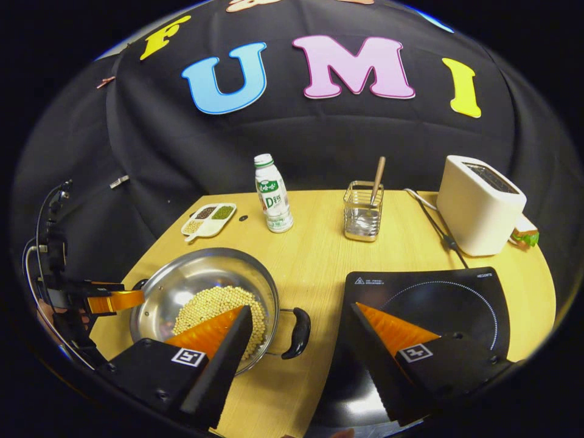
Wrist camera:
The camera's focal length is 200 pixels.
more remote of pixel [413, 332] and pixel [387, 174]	pixel [387, 174]
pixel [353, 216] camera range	38.7 cm
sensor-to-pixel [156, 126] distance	55.9 cm
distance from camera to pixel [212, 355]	7.2 cm
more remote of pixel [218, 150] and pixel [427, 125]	pixel [218, 150]
